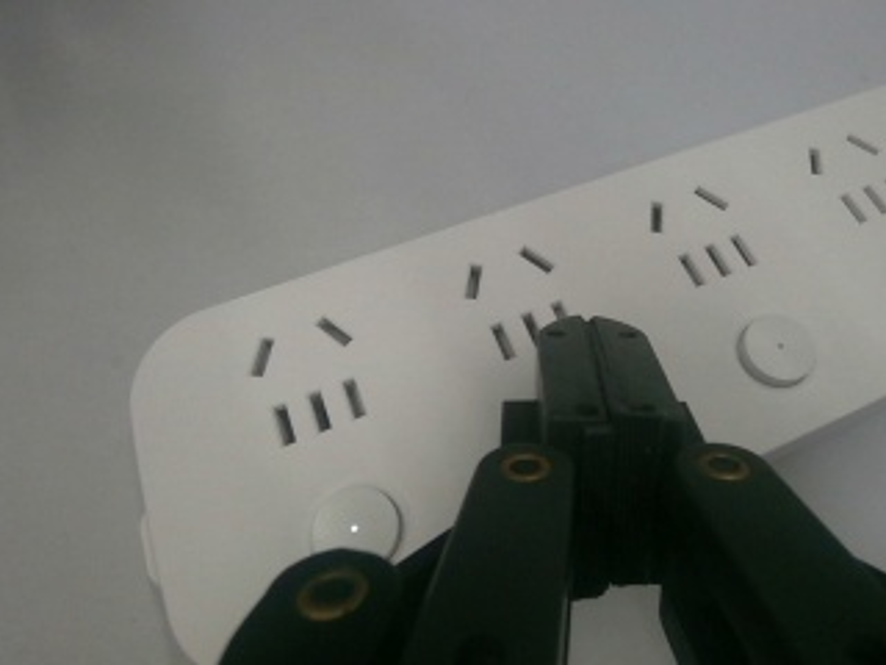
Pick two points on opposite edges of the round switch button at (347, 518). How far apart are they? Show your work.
Actual span ≈ 1.4 cm
Edge pixels: (317, 516), (400, 523)
Apparent span = √((400 − 317)² + (523 − 516)²) = 83 px
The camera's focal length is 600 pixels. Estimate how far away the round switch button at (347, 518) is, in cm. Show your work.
Depth = focal length × actual span / apparent span = 600 × 1.4 / 83 = 10.1 cm
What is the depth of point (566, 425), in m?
0.07
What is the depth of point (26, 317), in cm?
14.6
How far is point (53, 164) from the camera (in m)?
0.17
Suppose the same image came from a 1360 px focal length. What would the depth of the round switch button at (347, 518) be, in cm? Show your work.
Depth = focal length × actual span / apparent span = 1360 × 1.4 / 83 = 22.9 cm
